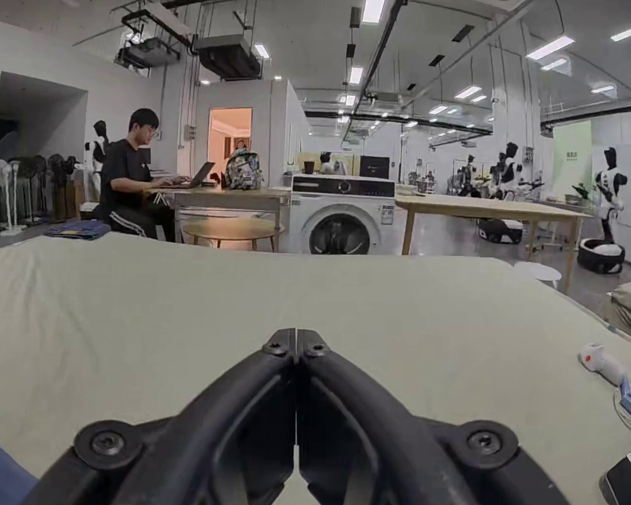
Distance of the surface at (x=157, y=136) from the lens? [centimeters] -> Close to 525.2 cm.
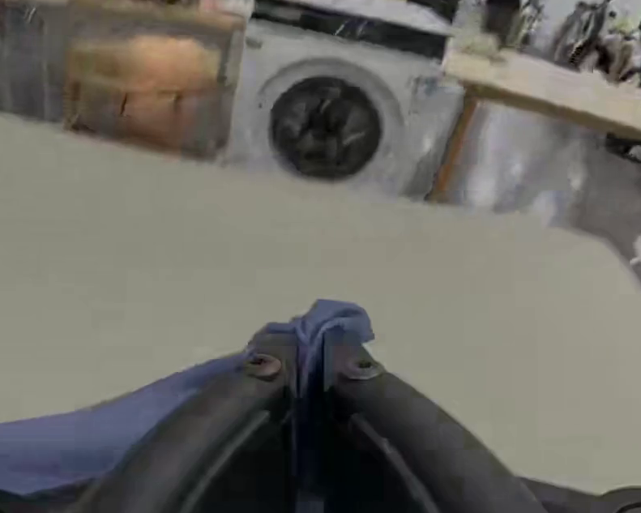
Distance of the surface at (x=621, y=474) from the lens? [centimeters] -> Close to 46.6 cm.
